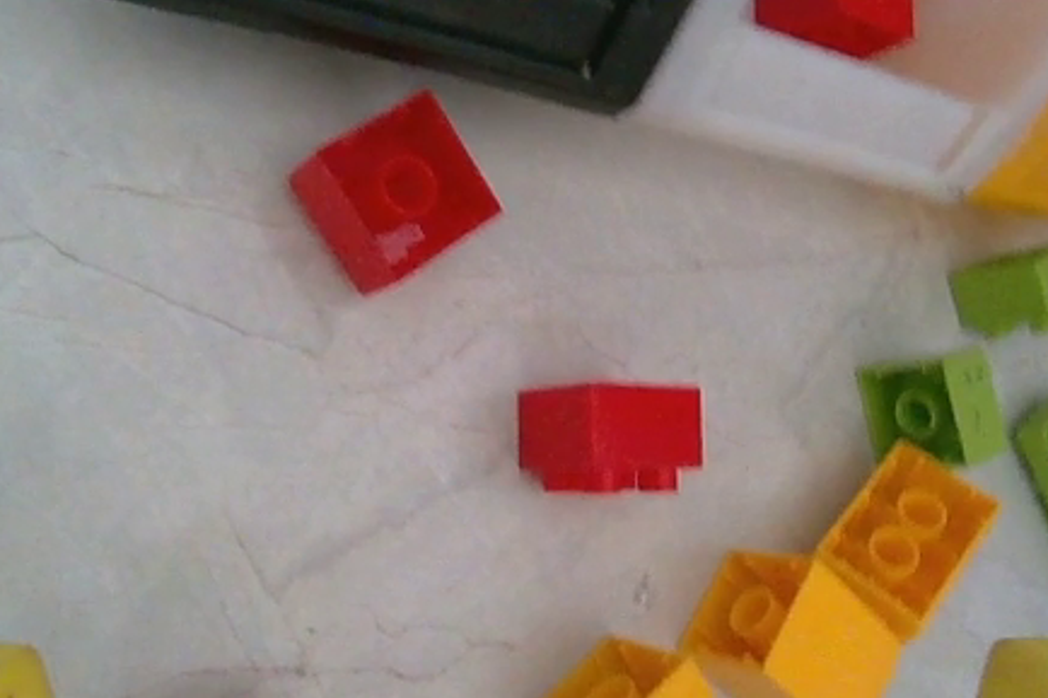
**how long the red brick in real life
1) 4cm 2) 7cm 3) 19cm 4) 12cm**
1

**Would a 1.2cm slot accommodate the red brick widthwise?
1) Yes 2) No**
2

